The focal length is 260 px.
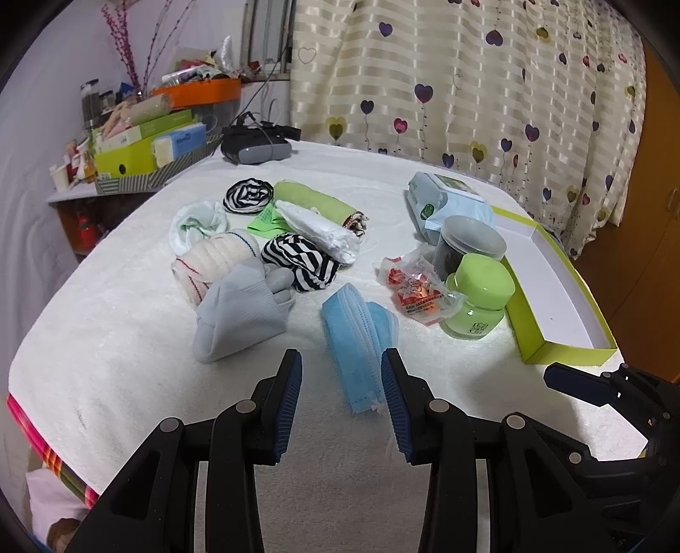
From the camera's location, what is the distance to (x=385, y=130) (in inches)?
27.02

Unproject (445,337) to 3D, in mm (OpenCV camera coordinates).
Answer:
(90, 42, 208)

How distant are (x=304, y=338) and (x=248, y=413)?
120mm

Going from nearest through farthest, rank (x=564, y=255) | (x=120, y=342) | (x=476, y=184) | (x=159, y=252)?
1. (x=120, y=342)
2. (x=159, y=252)
3. (x=564, y=255)
4. (x=476, y=184)

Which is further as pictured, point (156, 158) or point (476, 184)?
point (476, 184)

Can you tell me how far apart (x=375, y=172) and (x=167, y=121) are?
1.692 feet

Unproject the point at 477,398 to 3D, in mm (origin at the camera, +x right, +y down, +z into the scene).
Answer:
(105, 84, 167)

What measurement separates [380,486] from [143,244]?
34.2cm

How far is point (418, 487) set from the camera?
0.120 metres

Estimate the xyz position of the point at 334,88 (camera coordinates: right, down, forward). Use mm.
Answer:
(-16, -575, 595)

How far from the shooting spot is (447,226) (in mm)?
233

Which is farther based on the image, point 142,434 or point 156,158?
point 156,158

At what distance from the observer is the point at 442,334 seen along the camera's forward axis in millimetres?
210

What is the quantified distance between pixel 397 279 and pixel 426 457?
17.3cm

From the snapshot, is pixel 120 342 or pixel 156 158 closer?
pixel 120 342

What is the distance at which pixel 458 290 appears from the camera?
0.191m

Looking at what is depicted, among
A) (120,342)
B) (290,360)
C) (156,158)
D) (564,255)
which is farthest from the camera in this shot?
(156,158)

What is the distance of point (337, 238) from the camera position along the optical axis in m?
0.219

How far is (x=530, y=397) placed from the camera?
0.166 m

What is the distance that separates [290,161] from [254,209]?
0.781 ft

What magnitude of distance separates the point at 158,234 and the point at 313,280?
0.740 feet

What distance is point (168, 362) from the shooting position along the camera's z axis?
160 mm

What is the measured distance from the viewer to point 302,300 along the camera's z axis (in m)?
0.222
